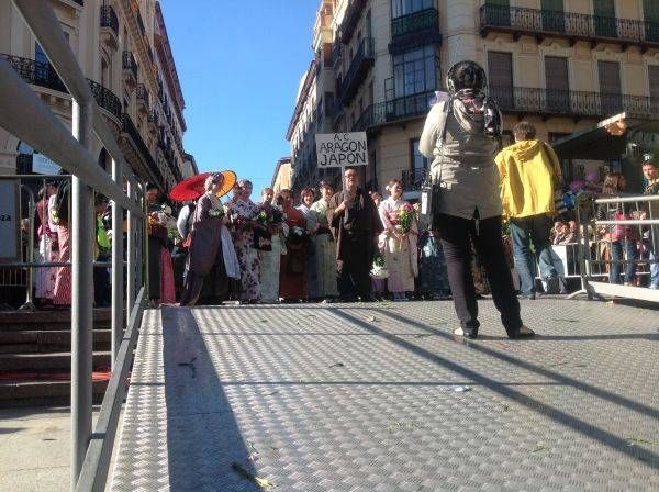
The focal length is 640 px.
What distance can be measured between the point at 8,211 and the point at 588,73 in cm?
2917

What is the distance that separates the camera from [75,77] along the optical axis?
5.41ft

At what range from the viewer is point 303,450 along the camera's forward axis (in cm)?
195

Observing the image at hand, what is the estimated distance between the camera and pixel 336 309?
500 cm

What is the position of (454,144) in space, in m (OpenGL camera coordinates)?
(0.77, 0.62, -3.91)

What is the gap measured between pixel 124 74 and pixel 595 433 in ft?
115

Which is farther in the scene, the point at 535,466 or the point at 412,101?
the point at 412,101

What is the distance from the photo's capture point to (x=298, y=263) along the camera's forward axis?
332 inches

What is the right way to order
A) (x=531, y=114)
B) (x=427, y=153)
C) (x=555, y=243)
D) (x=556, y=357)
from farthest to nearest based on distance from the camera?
(x=531, y=114)
(x=555, y=243)
(x=427, y=153)
(x=556, y=357)

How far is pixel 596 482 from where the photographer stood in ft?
5.57

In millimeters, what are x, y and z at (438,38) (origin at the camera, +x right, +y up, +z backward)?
(4834, 9157, -28141)

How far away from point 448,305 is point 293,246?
138 inches

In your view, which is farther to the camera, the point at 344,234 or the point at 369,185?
the point at 369,185

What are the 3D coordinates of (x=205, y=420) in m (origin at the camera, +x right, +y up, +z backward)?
(-0.43, -0.60, -2.20)

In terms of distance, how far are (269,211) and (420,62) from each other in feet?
74.4

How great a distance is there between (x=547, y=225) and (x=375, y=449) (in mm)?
5296

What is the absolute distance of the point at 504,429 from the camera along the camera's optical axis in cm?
211

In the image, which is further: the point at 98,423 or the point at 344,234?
the point at 344,234

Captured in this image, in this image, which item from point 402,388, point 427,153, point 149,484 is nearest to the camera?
point 149,484

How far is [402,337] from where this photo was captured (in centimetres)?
367

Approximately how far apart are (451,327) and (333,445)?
2.20 metres

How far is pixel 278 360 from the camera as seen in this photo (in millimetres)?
3107

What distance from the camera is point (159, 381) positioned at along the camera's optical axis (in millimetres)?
2678
